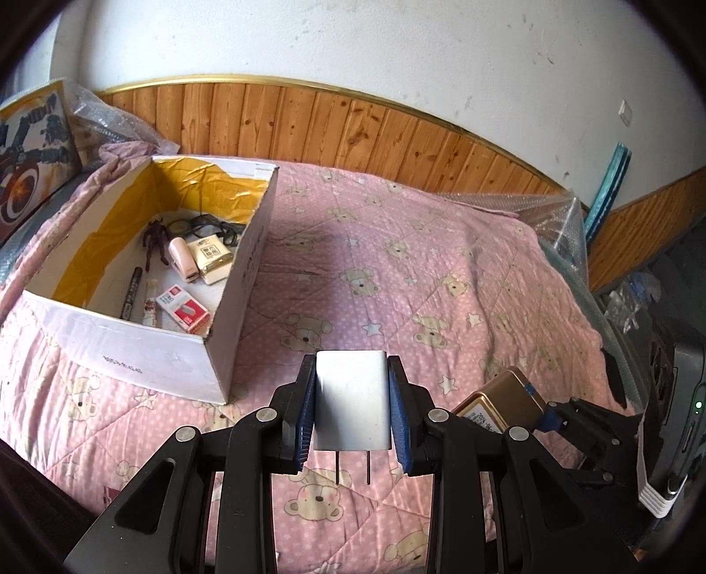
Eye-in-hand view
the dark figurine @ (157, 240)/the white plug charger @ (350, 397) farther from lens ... the dark figurine
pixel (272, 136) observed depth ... 614 mm
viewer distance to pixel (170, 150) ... 568 mm
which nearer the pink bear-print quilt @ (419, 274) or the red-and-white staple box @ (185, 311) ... the red-and-white staple box
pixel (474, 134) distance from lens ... 629 mm
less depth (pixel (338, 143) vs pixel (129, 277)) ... pixel (129, 277)
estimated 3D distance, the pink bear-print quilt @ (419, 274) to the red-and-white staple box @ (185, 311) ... 369 mm
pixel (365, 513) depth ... 193 mm
